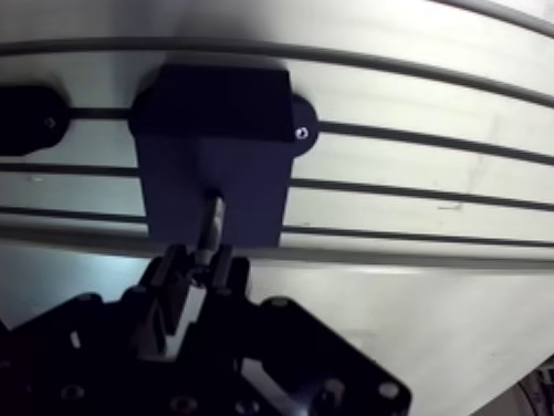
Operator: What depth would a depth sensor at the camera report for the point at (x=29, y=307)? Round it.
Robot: 41 centimeters
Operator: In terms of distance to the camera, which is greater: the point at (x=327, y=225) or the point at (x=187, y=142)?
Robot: the point at (x=327, y=225)
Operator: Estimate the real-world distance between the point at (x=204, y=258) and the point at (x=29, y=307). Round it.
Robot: 35 centimeters
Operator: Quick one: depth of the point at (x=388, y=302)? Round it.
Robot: 40 centimeters
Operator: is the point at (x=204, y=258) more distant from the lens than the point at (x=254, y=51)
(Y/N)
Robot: N
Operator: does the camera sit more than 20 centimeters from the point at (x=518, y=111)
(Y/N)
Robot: Y
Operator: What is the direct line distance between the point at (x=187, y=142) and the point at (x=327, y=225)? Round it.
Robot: 17 centimeters
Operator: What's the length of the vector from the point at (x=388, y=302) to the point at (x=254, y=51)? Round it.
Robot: 28 centimeters
